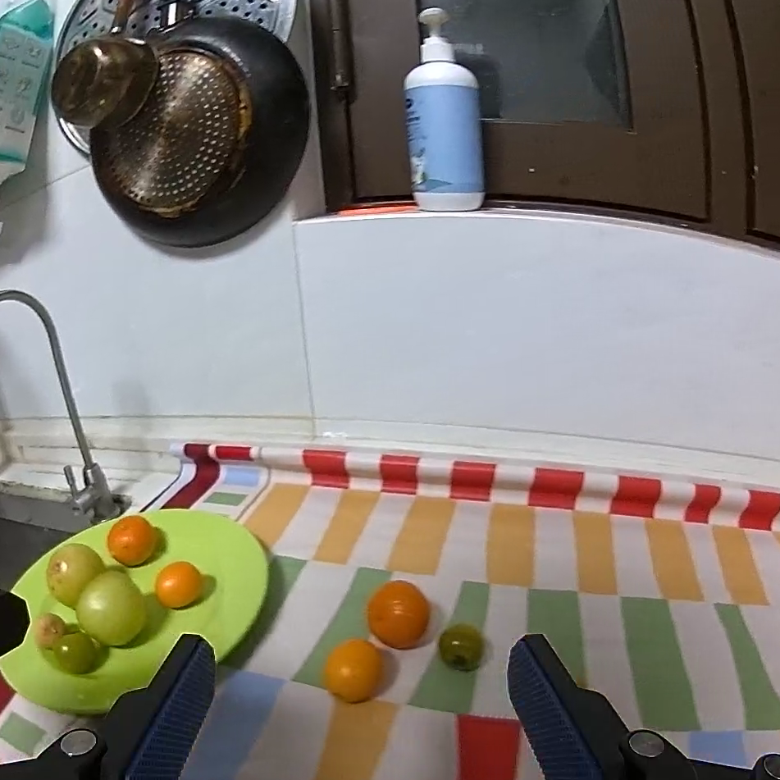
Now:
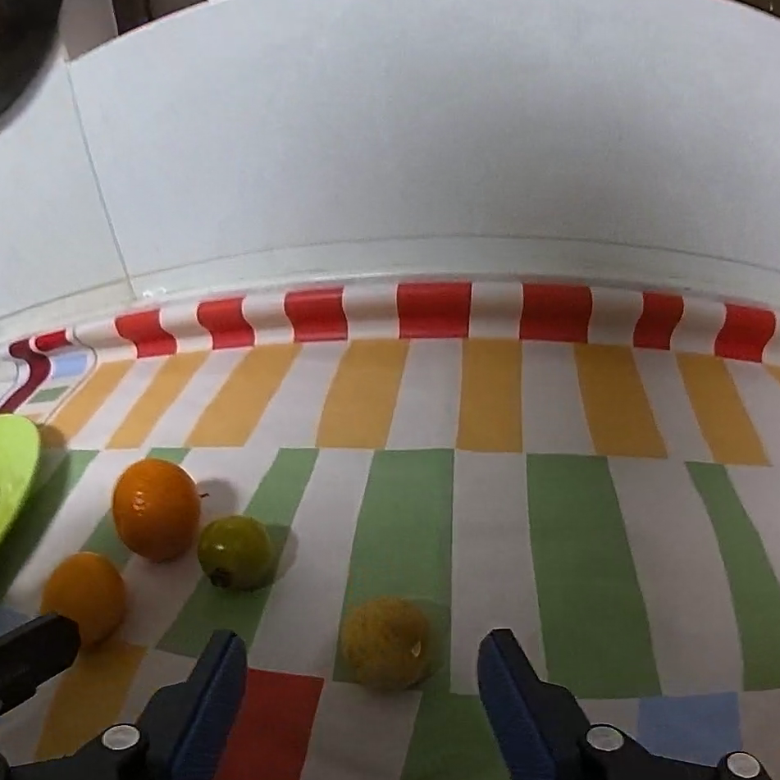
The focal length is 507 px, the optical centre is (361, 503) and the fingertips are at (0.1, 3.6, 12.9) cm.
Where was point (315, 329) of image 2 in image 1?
[465, 490]
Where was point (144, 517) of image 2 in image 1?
[402, 620]
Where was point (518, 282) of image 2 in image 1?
[615, 474]
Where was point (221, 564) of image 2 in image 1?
[460, 654]
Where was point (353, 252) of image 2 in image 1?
[505, 437]
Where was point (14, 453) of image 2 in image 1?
[226, 548]
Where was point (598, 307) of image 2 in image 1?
[664, 494]
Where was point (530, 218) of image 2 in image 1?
[629, 426]
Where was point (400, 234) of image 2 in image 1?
[541, 429]
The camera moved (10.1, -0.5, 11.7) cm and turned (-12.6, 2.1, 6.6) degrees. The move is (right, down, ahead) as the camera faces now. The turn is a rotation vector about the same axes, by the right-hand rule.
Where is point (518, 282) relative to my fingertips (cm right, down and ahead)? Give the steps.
Same point in image 1: (615, 474)
Lens distortion: too large to triangulate
Depth ≈ 26.7 cm
Right of the camera ≈ 9.2 cm
Down from the camera ≈ -12.9 cm
Offset = (right, down, depth) - fingertips = (9.2, -12.9, 26.7) - (0.1, 3.6, 12.9) = (9.1, -16.5, 13.8) cm
Would closing now pinch that exact spot? no
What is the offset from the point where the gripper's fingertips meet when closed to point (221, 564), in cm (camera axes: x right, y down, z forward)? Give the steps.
Same point in image 1: (460, 654)
Lens distortion: small
Without the rotation = (460, 654) rotated by (12.6, -2.1, -6.6) degrees = (447, 527)
Shift in x = 447 - 221 = 226 px
Pixels from centre = 447 - 361 = 86 px
Depth = (focal length * move right - pixels from centre * move ahead) / shift = (507 * 10.1 - 86 * 11.7) / 226 = (5120.7 - 1006.2) / 226 = 4114.5 / 226 = 18.2 cm
Right of the camera ≈ -5.2 cm
Down from the camera ≈ 2.3 cm
Offset = (right, down, depth) - fingertips = (-5.2, 2.3, 18.2) - (0.1, 3.6, 12.9) = (-5.3, -1.3, 5.3) cm
Would closing now pinch that exact spot? no
